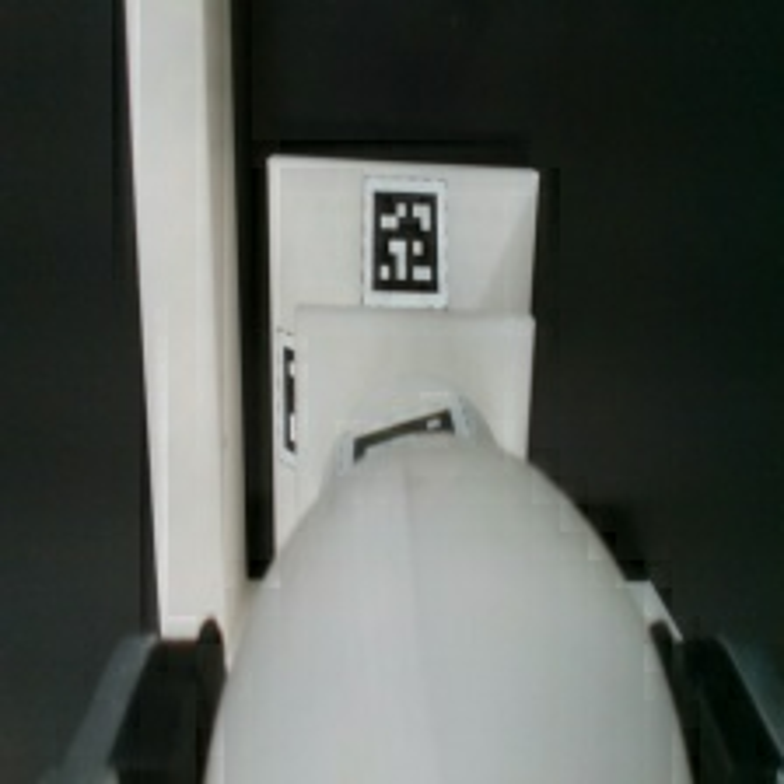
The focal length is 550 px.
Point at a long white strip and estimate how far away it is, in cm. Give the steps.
Position in the image: (187, 281)
Edges: (142, 330), (237, 326)
Size in the image = sqrt((237 - 142)**2 + (330 - 326)**2) = 95 px
Physical size ~ 2.8 cm
Distance = focal length * physical size / size in the image = 550 * 2.8 / 95 = 16.2 cm
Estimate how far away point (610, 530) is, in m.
0.210
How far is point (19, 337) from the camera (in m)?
0.189
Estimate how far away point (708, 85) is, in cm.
18.5
